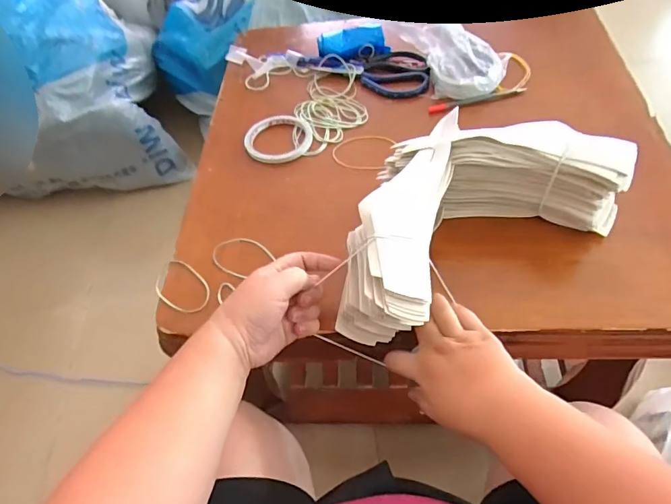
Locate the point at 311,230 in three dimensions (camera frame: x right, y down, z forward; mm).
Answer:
(-29, -26, 549)

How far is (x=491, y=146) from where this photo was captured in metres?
0.468

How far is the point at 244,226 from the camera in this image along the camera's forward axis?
1.798 feet

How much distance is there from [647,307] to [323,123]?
45.5cm

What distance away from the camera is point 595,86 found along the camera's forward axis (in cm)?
64.0

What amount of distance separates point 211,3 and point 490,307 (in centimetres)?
107.8

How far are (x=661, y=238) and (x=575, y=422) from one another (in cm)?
28.6

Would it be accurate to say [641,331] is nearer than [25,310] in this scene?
Yes

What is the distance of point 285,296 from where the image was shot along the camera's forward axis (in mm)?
402

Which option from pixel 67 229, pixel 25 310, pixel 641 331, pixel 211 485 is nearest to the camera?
pixel 211 485

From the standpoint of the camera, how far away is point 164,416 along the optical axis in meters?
0.341

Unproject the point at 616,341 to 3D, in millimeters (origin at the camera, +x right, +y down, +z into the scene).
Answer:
(285, 91, 462)

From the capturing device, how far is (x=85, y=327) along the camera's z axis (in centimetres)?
100.6

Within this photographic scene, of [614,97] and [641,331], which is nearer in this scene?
[641,331]

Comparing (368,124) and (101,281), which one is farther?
(101,281)

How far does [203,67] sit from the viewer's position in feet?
3.427

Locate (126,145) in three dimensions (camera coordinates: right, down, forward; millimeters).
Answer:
(-492, -251, 1076)

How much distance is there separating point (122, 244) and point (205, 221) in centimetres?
65.6

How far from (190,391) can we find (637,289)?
44.8 cm

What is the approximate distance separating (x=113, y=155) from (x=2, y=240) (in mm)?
363

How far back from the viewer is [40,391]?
1.051 metres

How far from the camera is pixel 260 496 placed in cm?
42.2

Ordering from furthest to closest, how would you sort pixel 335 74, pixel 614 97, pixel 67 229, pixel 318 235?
pixel 67 229
pixel 335 74
pixel 614 97
pixel 318 235
